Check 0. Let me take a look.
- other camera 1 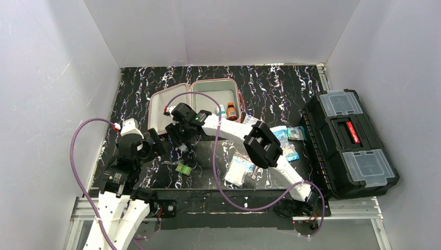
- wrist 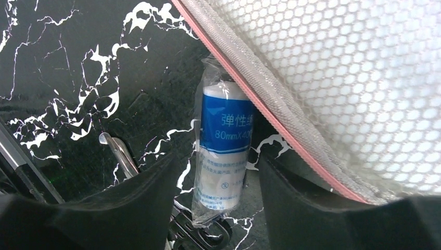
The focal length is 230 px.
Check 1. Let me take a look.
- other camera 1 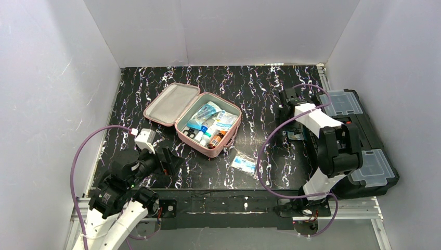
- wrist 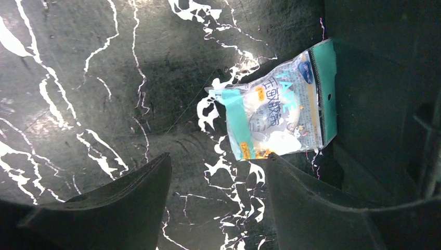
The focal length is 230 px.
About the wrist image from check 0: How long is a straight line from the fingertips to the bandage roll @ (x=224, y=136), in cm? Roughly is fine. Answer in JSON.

{"value_cm": 2}

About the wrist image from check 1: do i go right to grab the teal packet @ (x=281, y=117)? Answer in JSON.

{"value": true}

